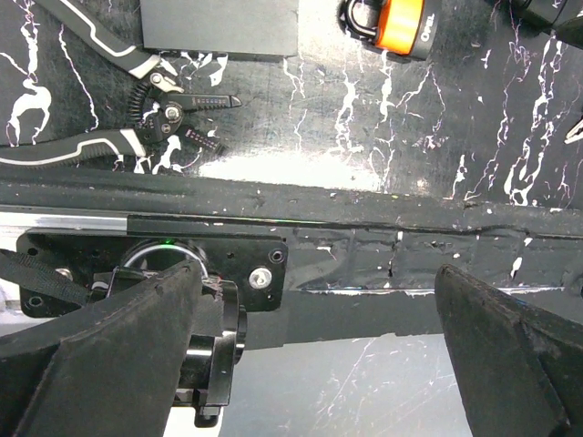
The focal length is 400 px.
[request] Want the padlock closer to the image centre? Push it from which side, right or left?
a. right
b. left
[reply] a
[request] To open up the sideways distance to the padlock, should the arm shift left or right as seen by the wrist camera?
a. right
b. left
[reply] b
